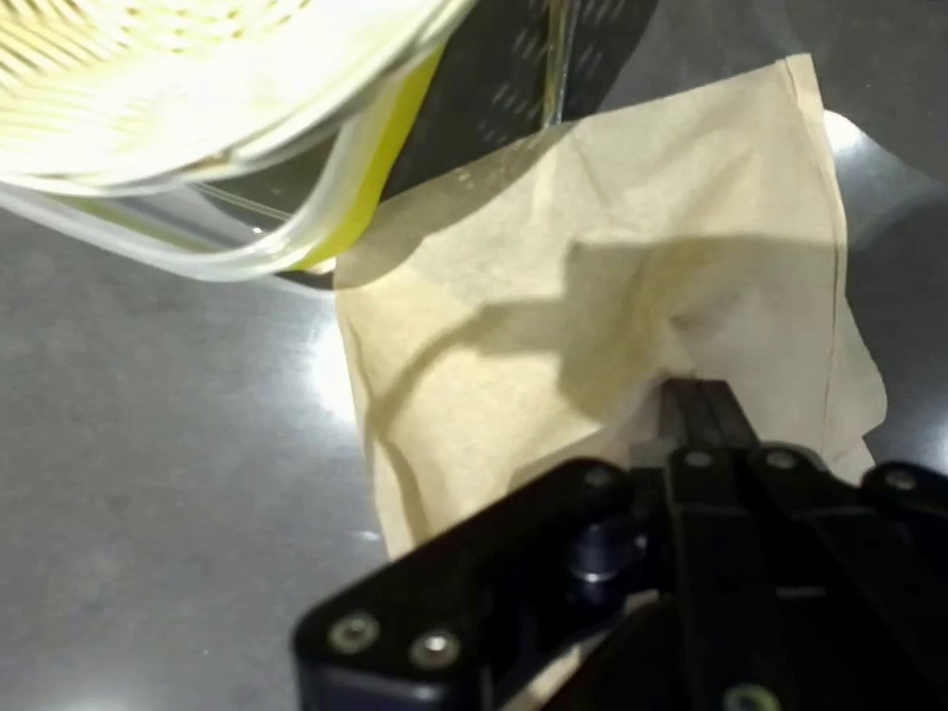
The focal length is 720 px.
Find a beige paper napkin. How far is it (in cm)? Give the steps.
Position in the image: (616, 260)
Edge pixels: (351, 371), (845, 264)
Span in pixels = √((845 - 351)² + (371 - 264)²) = 505 px
Actual span ≈ 15.6 cm
Depth = focal length · actual span / span in pixels = 720 · 15.6 / 505 = 22.2 cm
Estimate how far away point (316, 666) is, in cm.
7.9
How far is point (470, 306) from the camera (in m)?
0.224
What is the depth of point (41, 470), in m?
0.225
